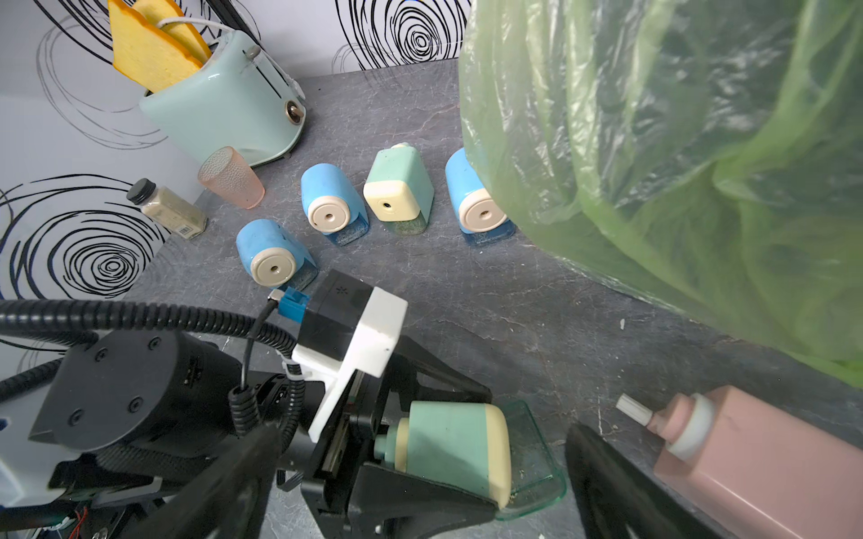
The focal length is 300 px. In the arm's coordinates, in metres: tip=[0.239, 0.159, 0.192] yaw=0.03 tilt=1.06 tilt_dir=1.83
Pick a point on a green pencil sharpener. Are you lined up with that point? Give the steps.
Green pencil sharpener: at (448, 442)
Where the gripper would land, going straight down: (484, 452)
Gap right in the image ≈ -0.019 m
Gap up in the image ≈ 0.005 m
Image right, in the arm's axes = (cos(yaw), sin(yaw)) = (cos(0.03), sin(0.03)) = (1.000, 0.030)
Image up, in the arm's axes = (-sin(yaw), cos(yaw)) = (-0.030, 1.000)
Move = gap right × image right + gap up × image up = -0.019 × (1.000, 0.030) + 0.005 × (-0.030, 1.000) = (-0.019, 0.004) m
Goal = tip + move = (0.239, 0.159) + (-0.019, 0.004) = (0.220, 0.163) m
Length of the move = √((-0.019)² + 0.004²) = 0.019 m
Lined up (within 0.02 m)? 0.019 < 0.02, so yes
